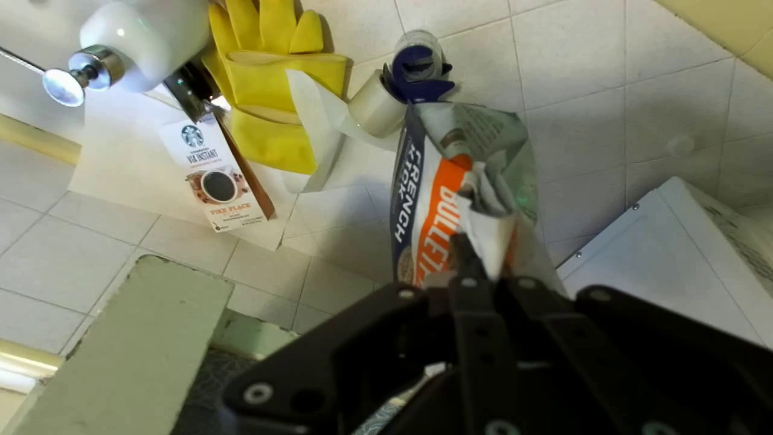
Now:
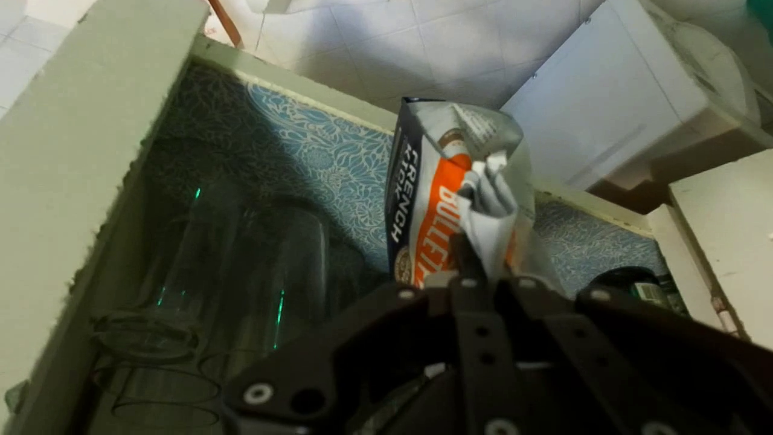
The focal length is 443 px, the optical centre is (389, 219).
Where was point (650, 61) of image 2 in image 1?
[717, 268]
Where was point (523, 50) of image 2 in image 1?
[565, 227]
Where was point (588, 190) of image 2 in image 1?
hidden
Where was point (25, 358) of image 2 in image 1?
out of view
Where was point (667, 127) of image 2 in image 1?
hidden
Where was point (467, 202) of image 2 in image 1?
moved
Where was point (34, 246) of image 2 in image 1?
out of view
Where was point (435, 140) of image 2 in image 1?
moved
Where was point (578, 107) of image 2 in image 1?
hidden
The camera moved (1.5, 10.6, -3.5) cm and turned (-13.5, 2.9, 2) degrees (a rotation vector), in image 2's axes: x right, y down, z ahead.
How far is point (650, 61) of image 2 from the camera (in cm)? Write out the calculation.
Match in image 1: (717, 268)
Lens distortion: small
With the camera's turn undone = (717, 268) rotated by (13.5, -2.9, -2) degrees = (685, 152)
Disparity in y = 152 - 61 = 91 px
Pixels from centre = 152 - 219 = -67 px
Depth = (focal length × move down - pixels from centre × move ahead) / disparity = (443 × 10.6 - (-67) × (-3.5)) / 91 = (4695.8 - 234.5) / 91 = 4461.3 / 91 = 49.0 cm
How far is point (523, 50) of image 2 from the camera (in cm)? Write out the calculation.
Match in image 1: (565, 227)
Lens distortion: small
With the camera's turn undone = (565, 227) rotated by (13.5, -2.9, -2) degrees = (542, 116)
Disparity in y = 116 - 50 = 66 px
Pixels from centre = 116 - 219 = -103 px
Depth = (focal length × move down - pixels from centre × move ahead) / disparity = (443 × 10.6 - (-103) × (-3.5)) / 66 = (4695.8 - 360.5) / 66 = 4335.3 / 66 = 65.7 cm
